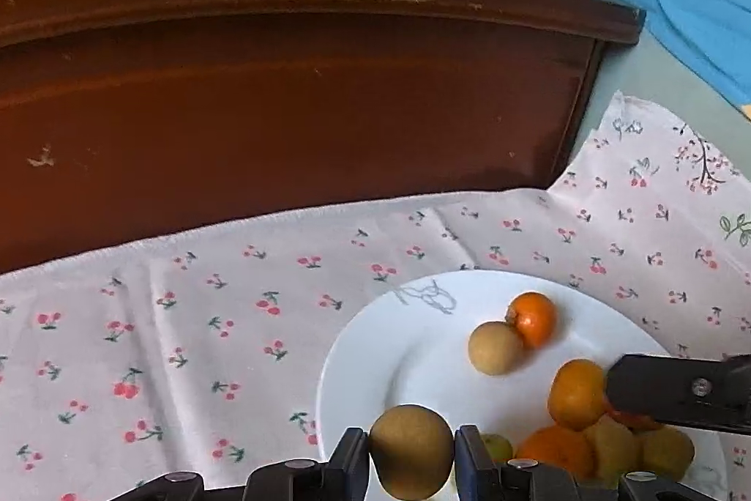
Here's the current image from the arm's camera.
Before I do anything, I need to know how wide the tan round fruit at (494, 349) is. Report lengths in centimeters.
2.7
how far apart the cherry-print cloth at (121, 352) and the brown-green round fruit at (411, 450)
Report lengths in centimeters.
17.2
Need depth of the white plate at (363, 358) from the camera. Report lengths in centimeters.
25.2
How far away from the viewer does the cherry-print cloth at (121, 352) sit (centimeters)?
23.8
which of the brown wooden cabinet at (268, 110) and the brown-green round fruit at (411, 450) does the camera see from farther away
brown wooden cabinet
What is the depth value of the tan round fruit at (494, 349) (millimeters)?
259
